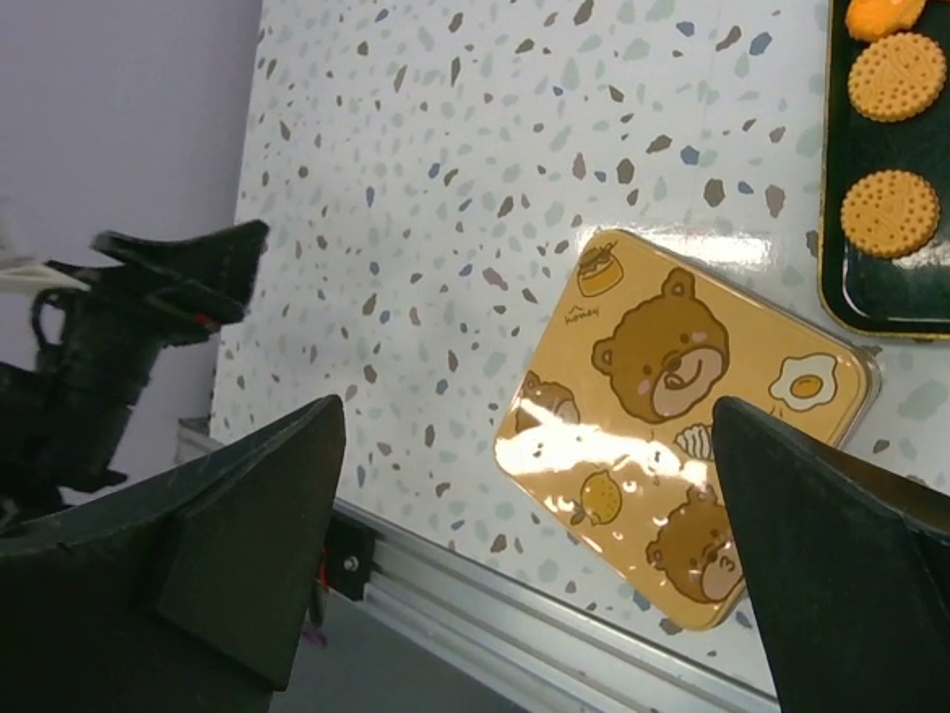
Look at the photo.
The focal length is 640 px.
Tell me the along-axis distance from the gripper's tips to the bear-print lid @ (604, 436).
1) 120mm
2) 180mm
1
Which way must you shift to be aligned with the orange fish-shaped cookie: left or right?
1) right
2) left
1
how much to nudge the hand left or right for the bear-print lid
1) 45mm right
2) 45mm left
1
